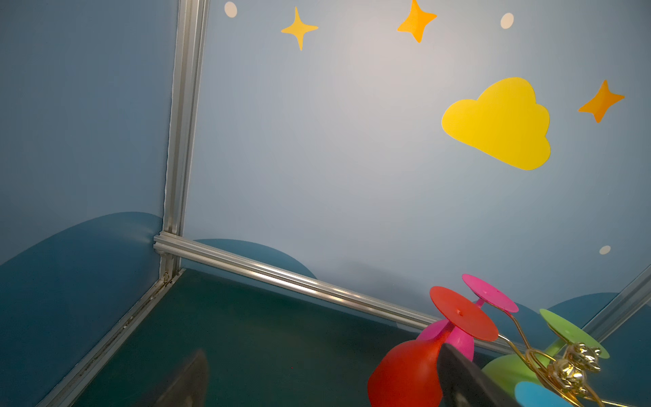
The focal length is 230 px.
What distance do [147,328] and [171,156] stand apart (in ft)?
1.011

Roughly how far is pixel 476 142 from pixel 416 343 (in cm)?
40.1

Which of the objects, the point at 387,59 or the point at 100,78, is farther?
the point at 387,59

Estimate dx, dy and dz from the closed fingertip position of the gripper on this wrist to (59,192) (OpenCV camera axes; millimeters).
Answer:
(-326, -93, 192)

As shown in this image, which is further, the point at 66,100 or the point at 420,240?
the point at 420,240

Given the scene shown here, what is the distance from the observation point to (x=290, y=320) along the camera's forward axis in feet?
1.762

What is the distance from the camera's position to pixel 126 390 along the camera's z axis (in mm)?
336

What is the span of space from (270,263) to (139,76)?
41.9 cm

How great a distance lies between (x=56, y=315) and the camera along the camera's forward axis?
31.8 cm

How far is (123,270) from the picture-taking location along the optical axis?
1.411ft

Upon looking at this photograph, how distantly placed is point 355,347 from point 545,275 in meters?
0.540

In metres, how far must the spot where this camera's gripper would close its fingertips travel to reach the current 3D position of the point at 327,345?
0.473

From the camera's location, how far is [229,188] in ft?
1.690

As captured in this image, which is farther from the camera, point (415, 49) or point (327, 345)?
point (327, 345)

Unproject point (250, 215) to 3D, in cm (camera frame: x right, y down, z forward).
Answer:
(-16.6, -2.3, 54.2)

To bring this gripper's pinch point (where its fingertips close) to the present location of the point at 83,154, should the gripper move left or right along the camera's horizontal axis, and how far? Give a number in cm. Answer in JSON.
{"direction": "left", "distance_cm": 31.2}

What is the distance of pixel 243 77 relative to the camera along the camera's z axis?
429mm

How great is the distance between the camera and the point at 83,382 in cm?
32.5

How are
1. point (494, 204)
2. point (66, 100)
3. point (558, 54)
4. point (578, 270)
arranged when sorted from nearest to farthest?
point (66, 100)
point (558, 54)
point (494, 204)
point (578, 270)

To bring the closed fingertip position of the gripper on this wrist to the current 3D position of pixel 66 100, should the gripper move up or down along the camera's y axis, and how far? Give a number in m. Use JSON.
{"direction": "up", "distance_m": 0.187}

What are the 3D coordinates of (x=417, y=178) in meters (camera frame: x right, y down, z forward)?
(0.214, -0.098, 0.504)

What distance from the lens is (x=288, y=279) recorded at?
56.3 cm

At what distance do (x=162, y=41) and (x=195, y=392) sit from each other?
0.492 meters

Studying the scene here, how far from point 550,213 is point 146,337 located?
0.882m

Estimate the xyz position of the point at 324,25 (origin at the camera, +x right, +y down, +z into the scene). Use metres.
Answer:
(0.007, -0.325, 0.397)

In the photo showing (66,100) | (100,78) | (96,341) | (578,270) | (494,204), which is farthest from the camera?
(578,270)

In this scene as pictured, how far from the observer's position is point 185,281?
20.62 inches
